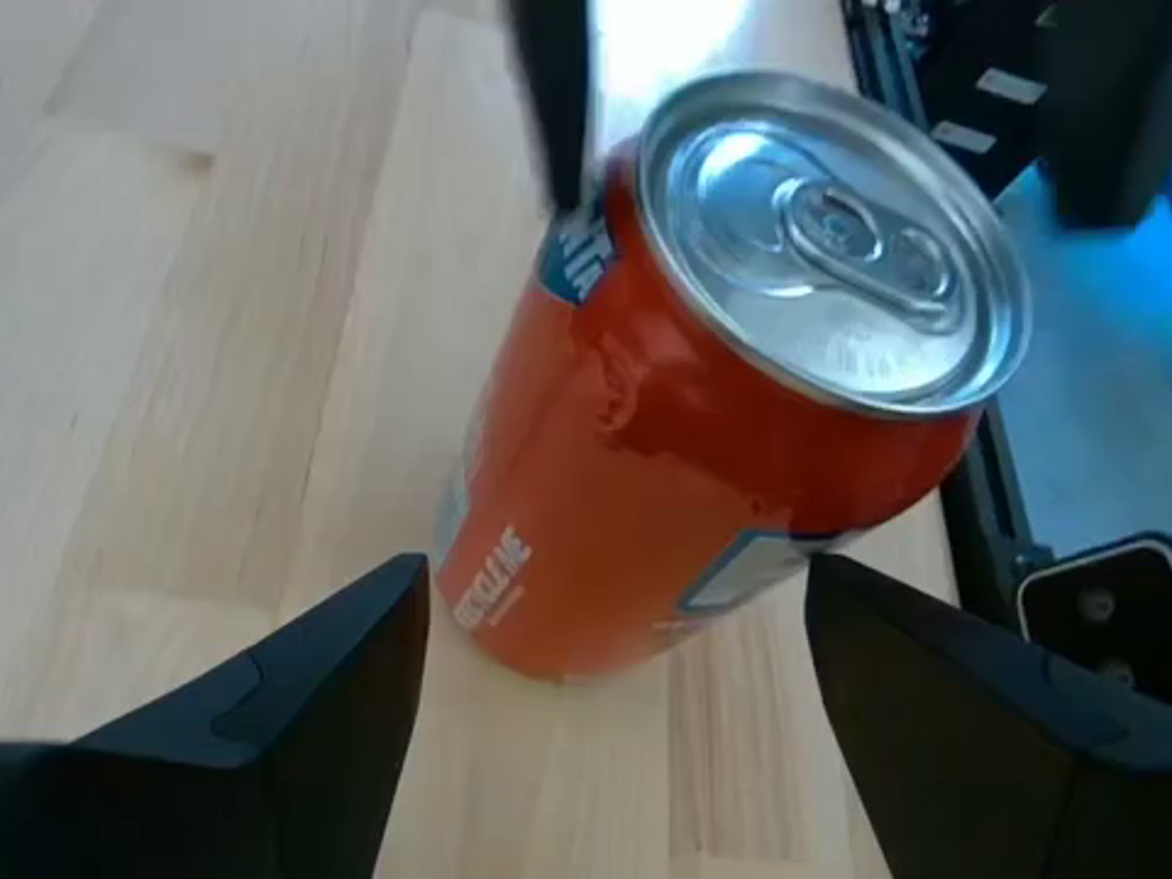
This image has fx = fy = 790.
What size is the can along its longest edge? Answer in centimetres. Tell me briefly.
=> Somewhere around 12.3 cm.
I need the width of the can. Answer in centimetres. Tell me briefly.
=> I'd say 5.5 cm.
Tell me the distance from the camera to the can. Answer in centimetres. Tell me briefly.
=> It's roughly 8.6 cm from the lens.
